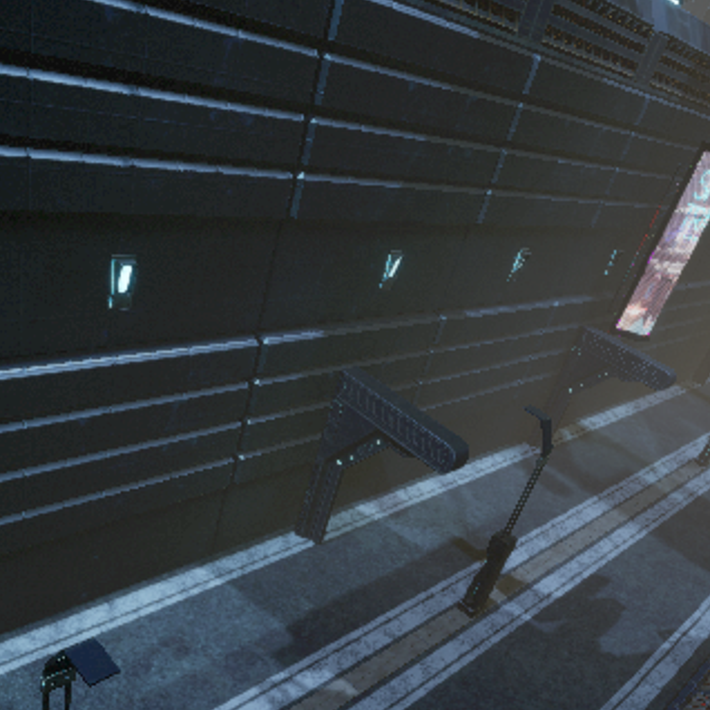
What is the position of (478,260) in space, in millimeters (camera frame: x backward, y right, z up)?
(-19186, 3213, 2242)

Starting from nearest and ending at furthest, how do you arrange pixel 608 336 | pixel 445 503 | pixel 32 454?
pixel 32 454
pixel 445 503
pixel 608 336

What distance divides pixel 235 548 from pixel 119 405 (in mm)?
6231

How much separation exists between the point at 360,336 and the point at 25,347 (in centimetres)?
753

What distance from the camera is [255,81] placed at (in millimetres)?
11951

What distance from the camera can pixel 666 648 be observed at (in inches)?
719

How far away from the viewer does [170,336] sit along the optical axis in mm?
13148

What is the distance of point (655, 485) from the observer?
2708 centimetres

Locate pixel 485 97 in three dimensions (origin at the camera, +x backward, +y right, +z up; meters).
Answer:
(-16.07, 2.72, 5.09)

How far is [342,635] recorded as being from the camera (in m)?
15.6

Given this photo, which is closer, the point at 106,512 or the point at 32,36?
the point at 32,36

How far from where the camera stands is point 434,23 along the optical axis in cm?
1408

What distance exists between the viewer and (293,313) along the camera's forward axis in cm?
1516

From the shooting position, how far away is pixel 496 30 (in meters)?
16.0

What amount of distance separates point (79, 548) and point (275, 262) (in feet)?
22.2

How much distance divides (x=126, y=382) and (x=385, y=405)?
575cm

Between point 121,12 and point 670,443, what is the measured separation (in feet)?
93.3

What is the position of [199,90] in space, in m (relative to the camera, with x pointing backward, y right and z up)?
(-11.59, -2.27, 3.72)

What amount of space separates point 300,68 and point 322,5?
904 millimetres

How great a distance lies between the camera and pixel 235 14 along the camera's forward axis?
11.3m

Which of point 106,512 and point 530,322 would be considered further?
point 530,322

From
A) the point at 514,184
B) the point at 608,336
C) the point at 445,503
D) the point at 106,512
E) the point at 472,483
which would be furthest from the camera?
the point at 608,336

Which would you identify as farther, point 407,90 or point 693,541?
point 693,541
